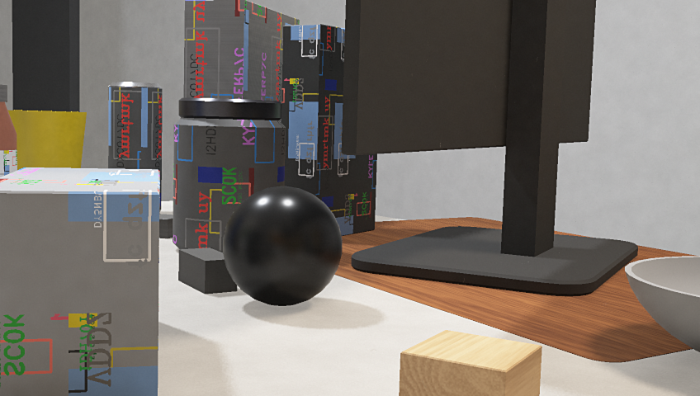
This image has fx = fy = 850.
<question>Please report the distance between the lens and the block near 205,271.
(A) 497 millimetres (B) 128 millimetres (C) 252 millimetres (D) 65 millimetres</question>
<answer>A</answer>
<question>How much further from the lens than the ball near 282,246 is the monitor near 477,101?
(A) 233 millimetres (B) 113 millimetres</question>
<answer>B</answer>
<question>Judge whether point 1,257 lies more than 200 millimetres away from the camera.
(A) No (B) Yes</question>
<answer>B</answer>
<question>distance camera the jar near 222,163
(A) 378 millimetres (B) 612 millimetres (C) 233 millimetres</question>
<answer>B</answer>
<question>Point 362,31 is less than 200 millimetres from camera, true?
(A) No (B) Yes</question>
<answer>A</answer>
<question>How far apart, point to point, are the ball near 282,246 and the block near 205,271?
(A) 38 millimetres (B) 77 millimetres</question>
<answer>B</answer>
<question>Would you say point 675,73 or point 148,220 is farther from the camera?
(A) point 148,220 (B) point 675,73</question>
<answer>B</answer>
<question>What is the depth value of point 194,21?
(A) 781 millimetres (B) 364 millimetres</question>
<answer>A</answer>
